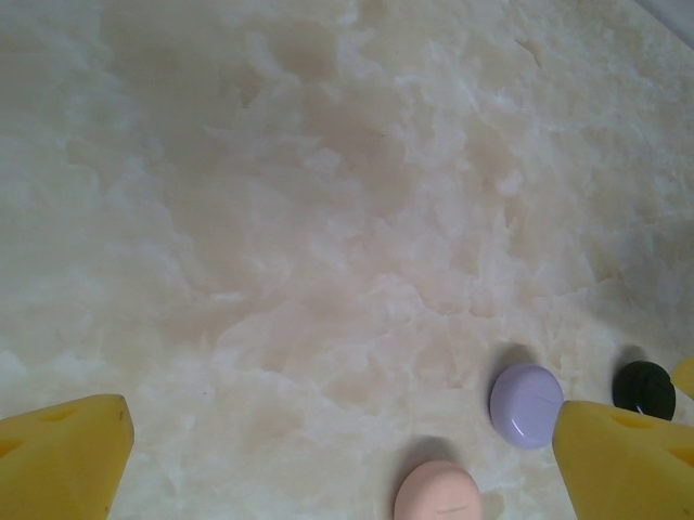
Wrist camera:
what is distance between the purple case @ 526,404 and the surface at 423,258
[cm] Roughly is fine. 10 cm.
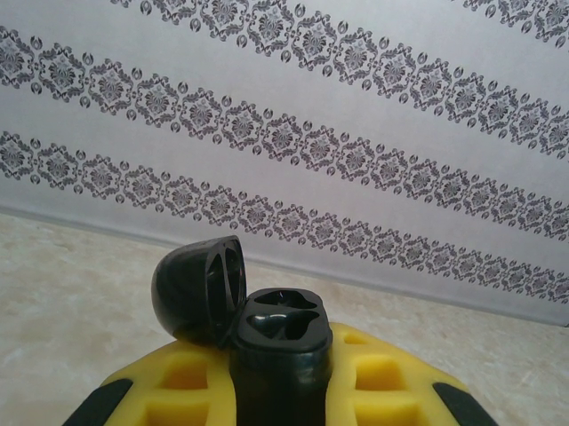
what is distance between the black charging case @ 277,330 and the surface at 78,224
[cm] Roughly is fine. 55 cm.
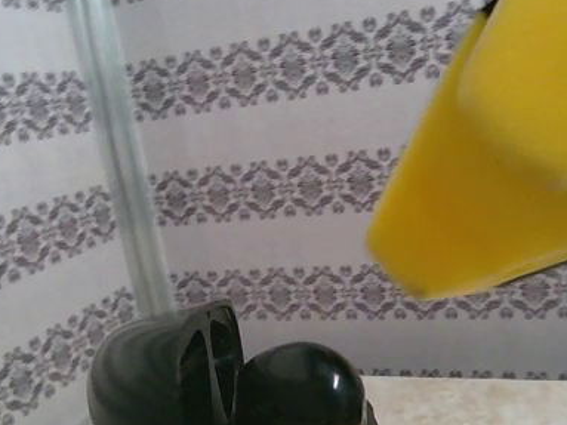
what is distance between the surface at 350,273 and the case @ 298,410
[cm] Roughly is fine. 63 cm.
